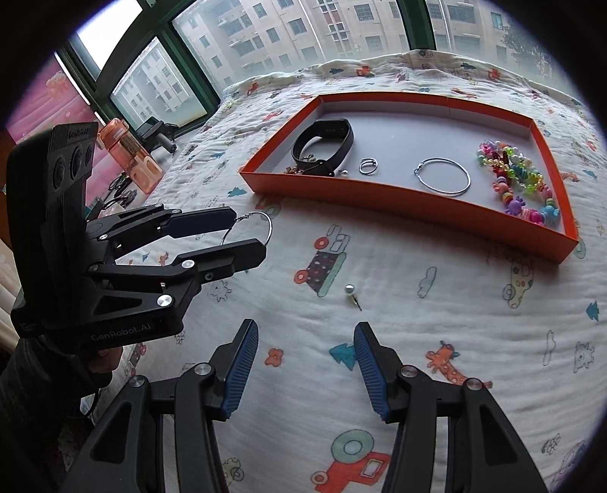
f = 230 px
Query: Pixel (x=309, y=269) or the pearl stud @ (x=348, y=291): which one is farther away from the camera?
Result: My answer is pixel (x=309, y=269).
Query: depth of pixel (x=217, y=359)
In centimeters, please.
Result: That's 8 cm.
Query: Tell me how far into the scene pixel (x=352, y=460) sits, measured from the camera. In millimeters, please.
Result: It's about 89 mm away.
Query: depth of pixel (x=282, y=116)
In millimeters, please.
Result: I'd say 334 mm.
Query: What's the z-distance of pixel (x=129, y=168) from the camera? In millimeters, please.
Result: Estimated at 385 mm.
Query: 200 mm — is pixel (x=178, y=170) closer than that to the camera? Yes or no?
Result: no
